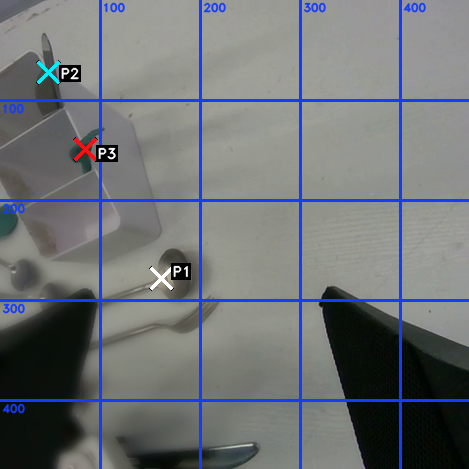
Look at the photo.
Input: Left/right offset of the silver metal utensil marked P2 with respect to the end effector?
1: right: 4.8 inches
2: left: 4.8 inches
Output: 2
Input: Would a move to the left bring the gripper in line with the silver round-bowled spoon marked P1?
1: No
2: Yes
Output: 2
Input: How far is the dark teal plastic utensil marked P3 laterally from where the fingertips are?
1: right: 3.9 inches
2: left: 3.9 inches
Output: 2
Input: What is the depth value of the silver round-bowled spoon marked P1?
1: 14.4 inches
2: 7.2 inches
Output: 1
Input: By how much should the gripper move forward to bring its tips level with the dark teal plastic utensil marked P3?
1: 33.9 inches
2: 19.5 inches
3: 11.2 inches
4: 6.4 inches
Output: 4
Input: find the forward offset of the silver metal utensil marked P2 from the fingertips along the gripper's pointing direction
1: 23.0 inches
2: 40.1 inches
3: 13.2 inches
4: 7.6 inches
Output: 4
